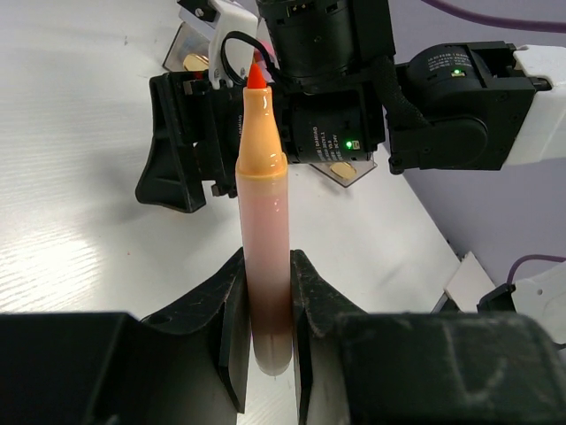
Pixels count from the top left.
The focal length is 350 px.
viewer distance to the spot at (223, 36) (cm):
25.2
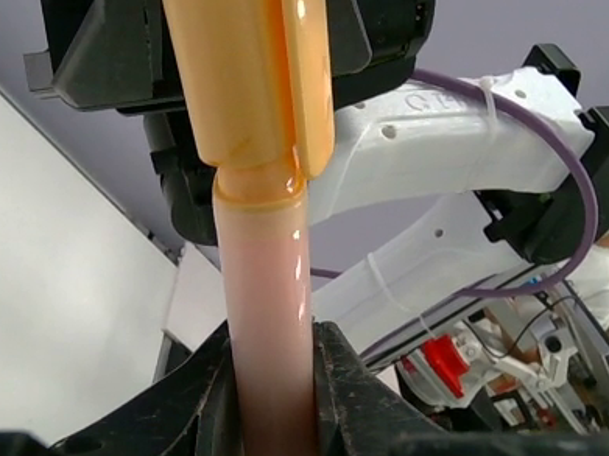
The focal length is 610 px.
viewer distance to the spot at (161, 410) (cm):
8.7
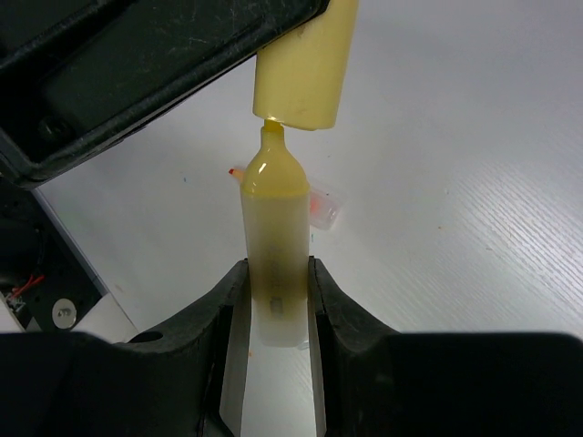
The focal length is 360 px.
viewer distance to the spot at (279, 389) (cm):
29.1
